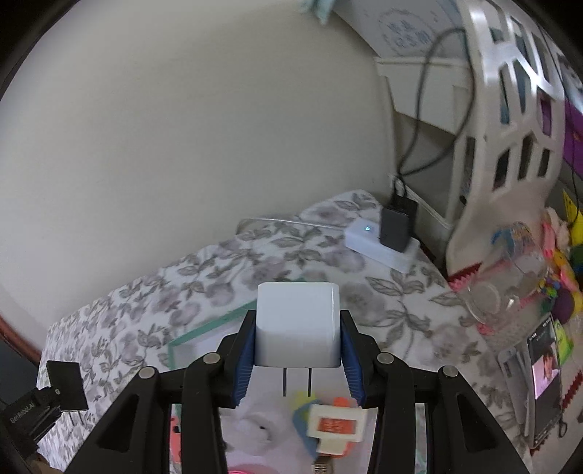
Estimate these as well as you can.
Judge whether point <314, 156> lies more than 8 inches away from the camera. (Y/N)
Y
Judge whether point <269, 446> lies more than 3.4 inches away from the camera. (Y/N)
Y
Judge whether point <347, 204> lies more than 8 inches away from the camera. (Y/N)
Y
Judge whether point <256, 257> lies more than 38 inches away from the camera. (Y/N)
N
